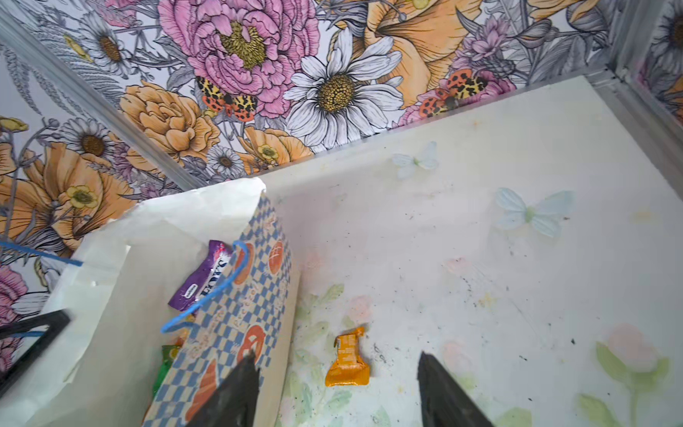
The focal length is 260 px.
* **estimated depth of the surface at column 392, row 357:** 39 centimetres
* **closer one (the surface at column 227, row 207, the surface at column 501, row 102):** The surface at column 227, row 207
* **shallower of the surface at column 292, row 357 and the surface at column 639, row 278:** The surface at column 639, row 278
* **camera range gap the surface at column 69, row 110 over the surface at column 371, row 204:** 11 centimetres
* **the surface at column 69, row 110–the surface at column 371, row 204 distance:** 83 centimetres
* **Distance (the surface at column 392, row 357, the surface at column 639, row 278):** 33 centimetres
